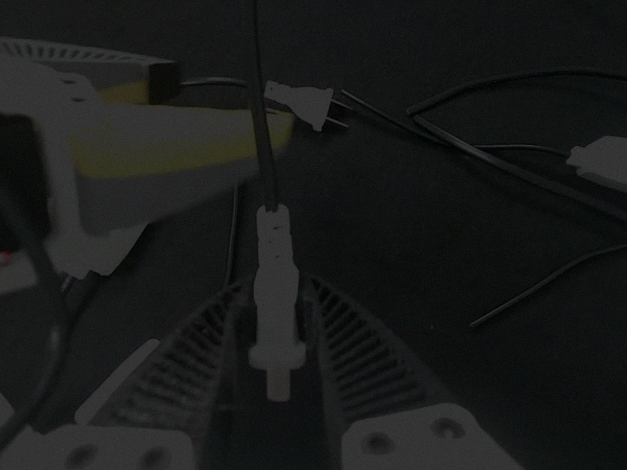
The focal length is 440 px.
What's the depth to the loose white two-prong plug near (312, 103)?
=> 25.3 centimetres
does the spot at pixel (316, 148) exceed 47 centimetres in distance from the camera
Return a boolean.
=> False
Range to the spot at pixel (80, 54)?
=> 14.2 centimetres
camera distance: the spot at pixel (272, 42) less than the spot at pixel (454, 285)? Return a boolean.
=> False
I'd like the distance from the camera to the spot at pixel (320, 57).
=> 28.2 centimetres
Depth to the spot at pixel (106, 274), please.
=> 23.8 centimetres
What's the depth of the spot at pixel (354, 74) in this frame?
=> 27.4 centimetres
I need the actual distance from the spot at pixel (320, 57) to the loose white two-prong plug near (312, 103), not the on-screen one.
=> 4.7 centimetres
